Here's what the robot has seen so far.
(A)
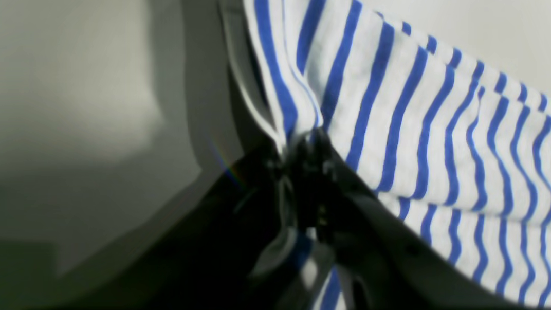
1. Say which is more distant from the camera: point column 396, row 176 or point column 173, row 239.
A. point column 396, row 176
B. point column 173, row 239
A
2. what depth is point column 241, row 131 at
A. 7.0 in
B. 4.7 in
B
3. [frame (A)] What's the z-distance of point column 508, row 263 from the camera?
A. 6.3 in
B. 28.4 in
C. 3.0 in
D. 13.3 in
A
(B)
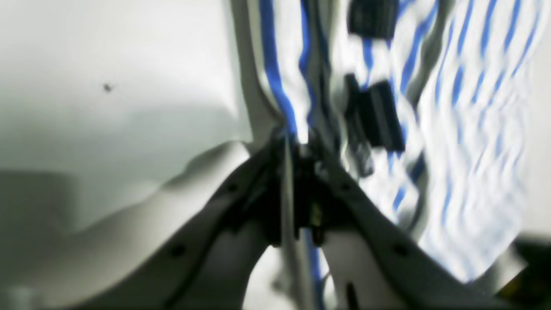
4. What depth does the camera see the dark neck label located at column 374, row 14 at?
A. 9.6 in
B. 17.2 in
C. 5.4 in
C
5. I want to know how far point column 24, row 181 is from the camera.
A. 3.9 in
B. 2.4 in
A
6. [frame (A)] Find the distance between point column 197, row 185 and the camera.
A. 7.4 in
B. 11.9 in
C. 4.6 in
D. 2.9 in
C
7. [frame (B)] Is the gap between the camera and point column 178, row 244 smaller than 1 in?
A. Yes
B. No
B
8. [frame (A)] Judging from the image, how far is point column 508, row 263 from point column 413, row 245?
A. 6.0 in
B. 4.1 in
A
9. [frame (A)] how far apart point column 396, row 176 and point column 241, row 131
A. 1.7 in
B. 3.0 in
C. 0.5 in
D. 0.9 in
B
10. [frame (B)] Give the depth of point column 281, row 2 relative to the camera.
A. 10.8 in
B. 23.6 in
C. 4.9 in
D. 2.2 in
C
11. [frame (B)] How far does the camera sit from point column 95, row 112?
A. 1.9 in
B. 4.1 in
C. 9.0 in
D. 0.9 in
B
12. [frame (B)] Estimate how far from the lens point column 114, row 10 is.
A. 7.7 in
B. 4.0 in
B
